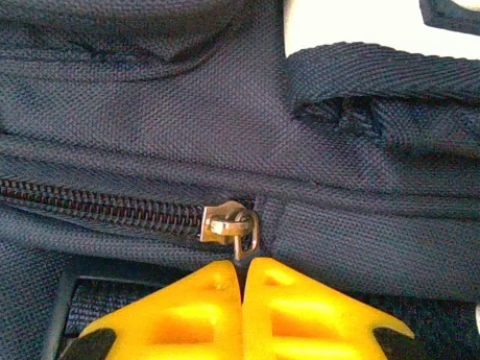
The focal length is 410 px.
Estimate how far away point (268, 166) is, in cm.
9.0
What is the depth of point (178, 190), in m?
0.091
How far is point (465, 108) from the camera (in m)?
0.087
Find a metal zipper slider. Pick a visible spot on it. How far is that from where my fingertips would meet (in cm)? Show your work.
Where the fingertips would meet: at (239, 284), depth ≈ 9.3 cm
Metal zipper slider: at (229, 222), depth ≈ 8.9 cm
Ahead = object depth - fingertip depth = 8.9 - 9.3 = -0.4 cm
Right of the fingertips ≈ -0.2 cm
Down from the fingertips ≈ -1.5 cm
Total distance = √(ahead² + right² + down²) = √((-0.4)² + (-0.2)² + (-1.5)²) = 1.6 cm
